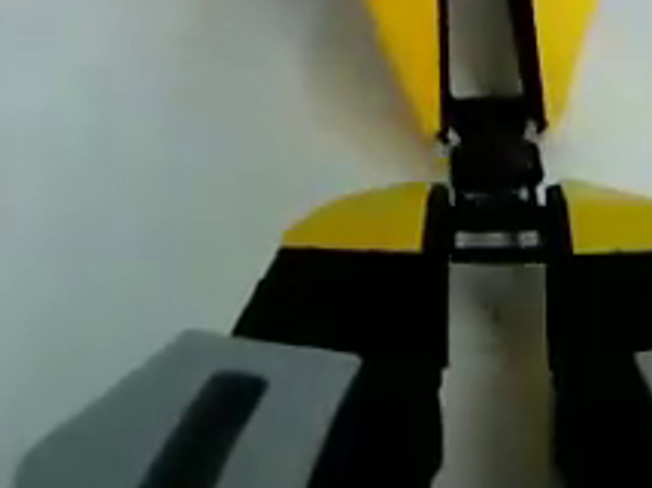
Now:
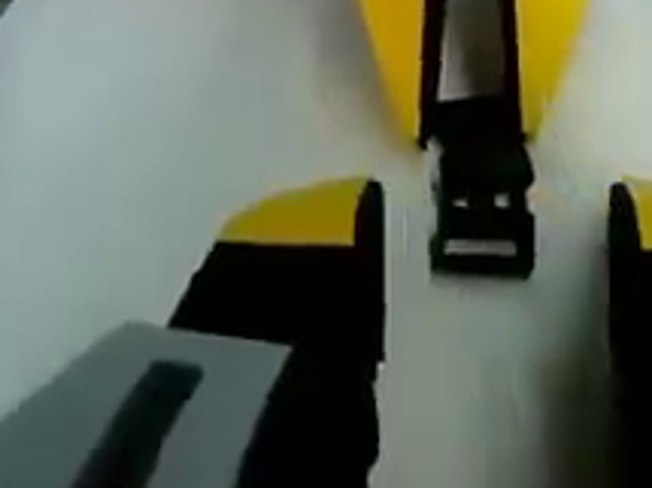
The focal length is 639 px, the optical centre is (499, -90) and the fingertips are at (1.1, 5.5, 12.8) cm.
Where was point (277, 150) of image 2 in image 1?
[268, 148]
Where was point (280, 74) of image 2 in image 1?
[265, 72]
